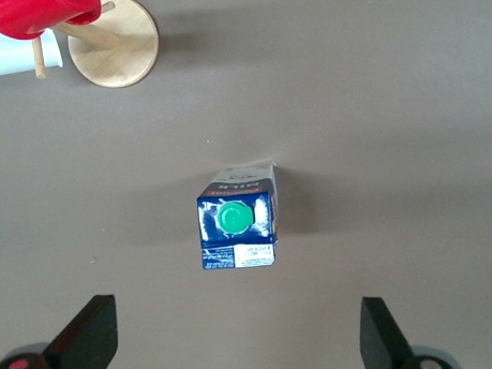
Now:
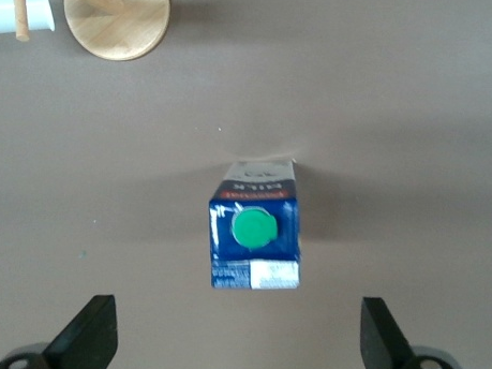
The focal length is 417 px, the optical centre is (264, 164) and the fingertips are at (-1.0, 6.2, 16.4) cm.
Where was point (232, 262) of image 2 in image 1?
[218, 247]
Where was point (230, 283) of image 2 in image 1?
[218, 264]
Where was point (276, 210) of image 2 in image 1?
[252, 202]
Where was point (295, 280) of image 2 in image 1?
[270, 258]
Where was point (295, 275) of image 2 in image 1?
[271, 254]
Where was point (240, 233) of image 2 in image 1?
[223, 223]
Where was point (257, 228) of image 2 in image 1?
[237, 218]
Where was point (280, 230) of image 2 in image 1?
[256, 218]
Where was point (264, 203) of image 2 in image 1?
[242, 197]
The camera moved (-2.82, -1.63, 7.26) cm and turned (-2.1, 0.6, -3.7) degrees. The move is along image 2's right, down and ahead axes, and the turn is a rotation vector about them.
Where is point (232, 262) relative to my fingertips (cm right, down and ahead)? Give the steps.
Match in image 1: (218, 247)
Lens distortion: small
With the camera's turn undone = (218, 247) rotated by (2.1, -0.6, 3.7) degrees = (209, 228)
Disparity in y = 228 - 262 = -34 px
Pixels from centre = 228 - 164 = 64 px
Depth = (focal length * move down - pixels from centre * move ahead) / disparity = (417 * (-1.63) - 64 * 7.26) / (-34) = (-679.71 - 464.64) / (-34) = -1144.35 / (-34) = 33.7 cm
Right of the camera = (x - centre x) * depth / focal length = (232 - 264) * 33.7 / 417 = -2.6 cm
Down from the camera = (y - centre y) * depth / focal length = (262 - 164) * 33.7 / 417 = 7.9 cm
From the fingertips = (right, down, depth) - fingertips = (-2.6, 7.9, 33.7) - (-1.0, 6.2, 16.4) = (-1.6, 1.7, 17.3) cm
Between the fingers? no
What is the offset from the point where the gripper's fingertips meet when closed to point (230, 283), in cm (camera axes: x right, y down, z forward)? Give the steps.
Match in image 1: (218, 264)
Lens distortion: small
With the camera's turn undone = (218, 264) rotated by (2.1, -0.6, 3.7) degrees = (208, 245)
Disparity in y = 245 - 283 = -38 px
Pixels from centre = 245 - 164 = 81 px
Depth = (focal length * move down - pixels from centre * move ahead) / disparity = (417 * (-1.63) - 81 * 7.26) / (-38) = (-679.71 - 588.06) / (-38) = -1267.77 / (-38) = 33.4 cm
Right of the camera = (x - centre x) * depth / focal length = (230 - 264) * 33.4 / 417 = -2.7 cm
Down from the camera = (y - centre y) * depth / focal length = (283 - 164) * 33.4 / 417 = 9.5 cm
From the fingertips = (right, down, depth) - fingertips = (-2.7, 9.5, 33.4) - (-1.0, 6.2, 16.4) = (-1.7, 3.3, 17.0) cm
Between the fingers? no
